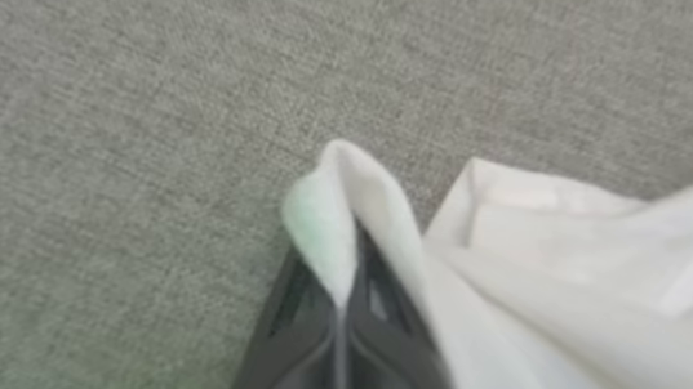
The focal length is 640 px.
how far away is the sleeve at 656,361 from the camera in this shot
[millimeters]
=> 92
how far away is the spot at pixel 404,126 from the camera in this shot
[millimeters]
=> 105
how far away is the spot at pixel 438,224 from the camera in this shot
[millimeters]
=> 100
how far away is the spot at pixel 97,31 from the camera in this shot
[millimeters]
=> 104
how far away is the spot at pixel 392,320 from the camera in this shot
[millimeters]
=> 85
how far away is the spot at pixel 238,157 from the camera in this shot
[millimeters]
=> 100
